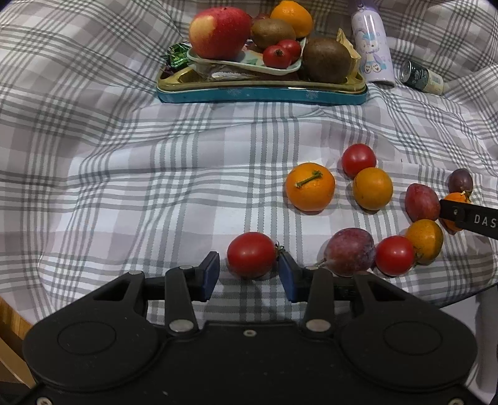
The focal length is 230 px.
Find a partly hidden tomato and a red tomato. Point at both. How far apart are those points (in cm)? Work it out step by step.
Partly hidden tomato: at (395, 253), depth ≈ 15.5 cm
Red tomato: at (251, 253), depth ≈ 15.5 cm
Gap in the image plane ≈ 11.3 cm
Depth gap = 15.5 − 15.5 = 0.0 cm
Distance = √(gap in the image plane² + depth gap²) = √(11.3² + 0.0²) = 11.3 cm
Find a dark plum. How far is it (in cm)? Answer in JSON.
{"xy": [350, 250], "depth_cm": 15.3}
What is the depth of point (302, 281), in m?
0.10
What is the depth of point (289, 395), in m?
0.04
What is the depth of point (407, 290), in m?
0.16
